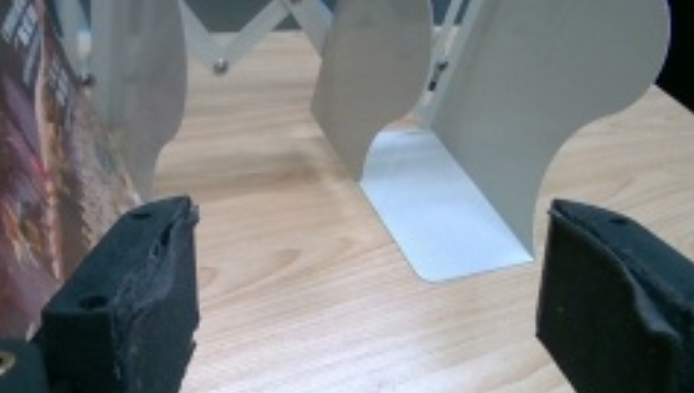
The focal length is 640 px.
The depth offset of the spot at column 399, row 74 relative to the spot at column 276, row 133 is -4.2 inches.
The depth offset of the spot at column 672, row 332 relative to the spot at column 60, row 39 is -9.3 inches.
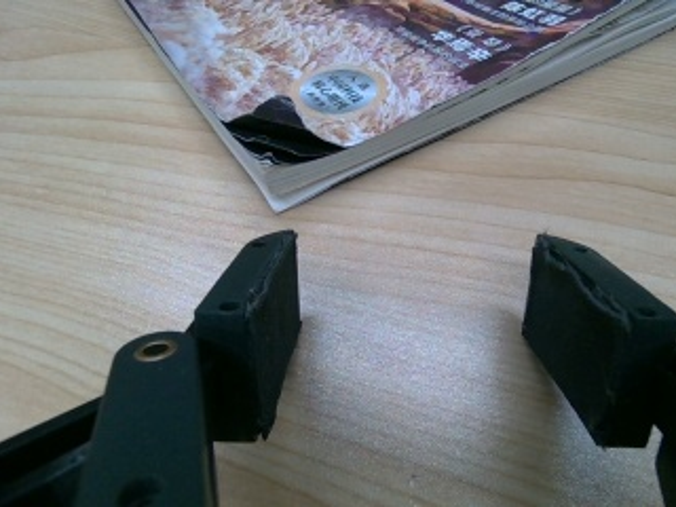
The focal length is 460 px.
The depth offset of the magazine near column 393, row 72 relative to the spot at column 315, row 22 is -1.0 inches.
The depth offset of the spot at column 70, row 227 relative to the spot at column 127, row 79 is -1.5 inches.
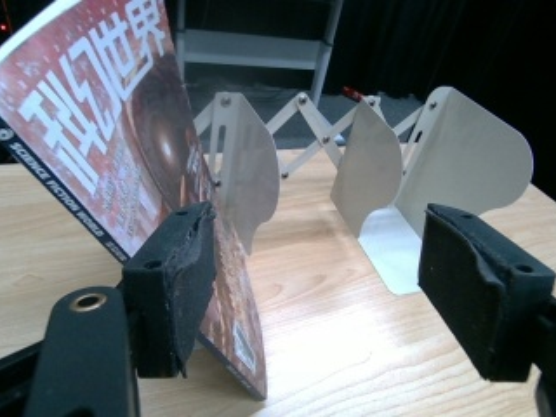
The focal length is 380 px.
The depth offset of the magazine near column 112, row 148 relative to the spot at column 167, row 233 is 4.1 inches.
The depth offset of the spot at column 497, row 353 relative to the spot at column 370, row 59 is -90.4 inches.
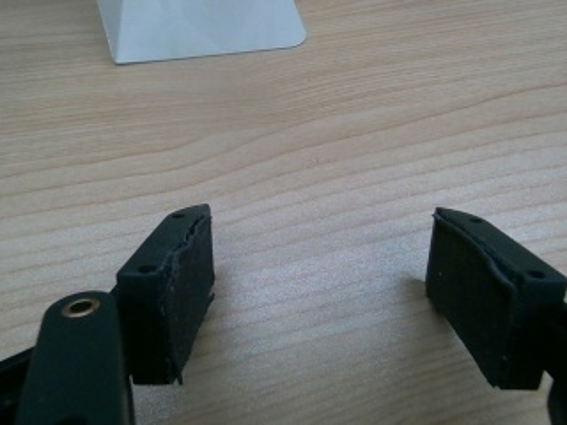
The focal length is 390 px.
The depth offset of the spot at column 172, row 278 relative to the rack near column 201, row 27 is -4.2 inches.
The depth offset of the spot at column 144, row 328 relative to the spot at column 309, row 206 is -2.2 inches.
